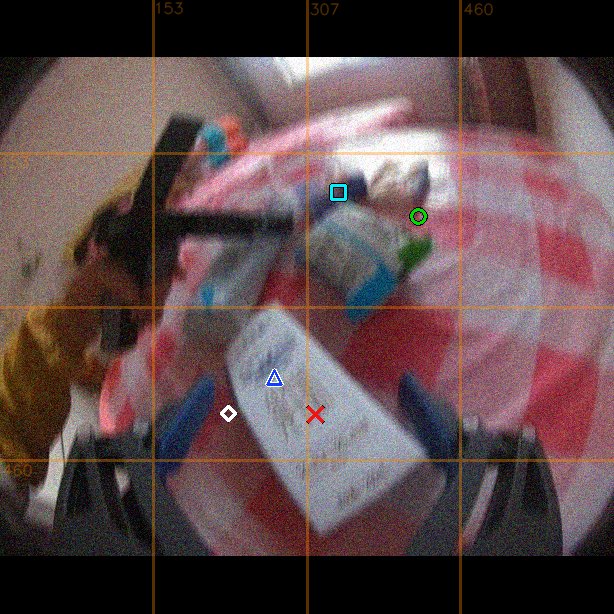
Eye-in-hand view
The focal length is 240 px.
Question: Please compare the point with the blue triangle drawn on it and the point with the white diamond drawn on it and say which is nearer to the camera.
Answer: the point with the blue triangle drawn on it

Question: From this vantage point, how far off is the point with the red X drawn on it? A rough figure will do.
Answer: 95 mm

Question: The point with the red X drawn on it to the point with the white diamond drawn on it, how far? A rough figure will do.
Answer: 90 mm

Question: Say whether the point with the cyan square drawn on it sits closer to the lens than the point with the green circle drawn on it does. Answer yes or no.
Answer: no

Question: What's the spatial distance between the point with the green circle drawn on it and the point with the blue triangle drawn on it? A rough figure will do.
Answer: 170 mm

